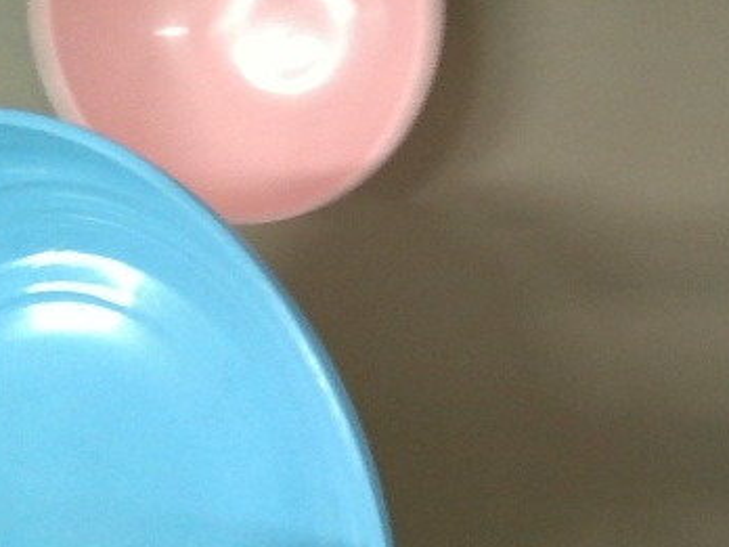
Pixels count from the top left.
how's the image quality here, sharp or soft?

Soft and a bit grainy

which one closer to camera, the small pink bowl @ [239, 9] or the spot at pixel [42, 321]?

the spot at pixel [42, 321]

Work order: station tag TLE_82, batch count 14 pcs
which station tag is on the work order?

The station tag is TLE_82.

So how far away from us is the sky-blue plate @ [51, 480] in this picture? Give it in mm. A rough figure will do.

203 mm

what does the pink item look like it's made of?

Glossy plastic or glazed ceramic

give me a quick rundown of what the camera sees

A blue oval dish fills the lower left, cut off by the frame, and a round pink bowl sits at the top, also partly out of view. Both have bright glare spots on their shiny surfaces. The rest is a plain grey-brown surface with soft shadows.

